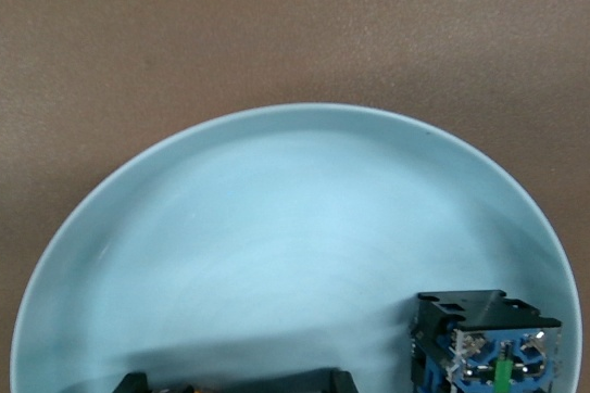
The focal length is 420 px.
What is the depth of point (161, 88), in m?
0.128
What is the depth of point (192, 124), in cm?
13.2
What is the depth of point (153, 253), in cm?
13.8
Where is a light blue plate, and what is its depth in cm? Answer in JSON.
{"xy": [267, 242], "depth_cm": 14.0}
